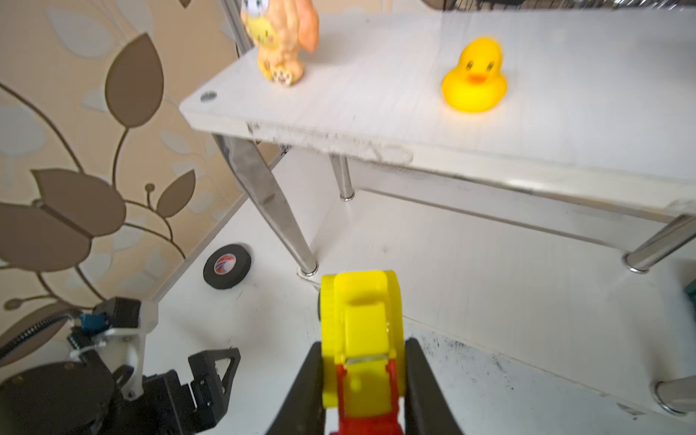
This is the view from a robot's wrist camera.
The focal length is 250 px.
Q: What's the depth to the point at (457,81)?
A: Roughly 141 millimetres.
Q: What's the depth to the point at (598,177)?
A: Roughly 110 millimetres.
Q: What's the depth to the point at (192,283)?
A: Roughly 524 millimetres.
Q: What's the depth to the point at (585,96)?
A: Roughly 133 millimetres.
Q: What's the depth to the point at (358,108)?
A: Roughly 163 millimetres.
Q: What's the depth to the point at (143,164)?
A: Roughly 515 millimetres.
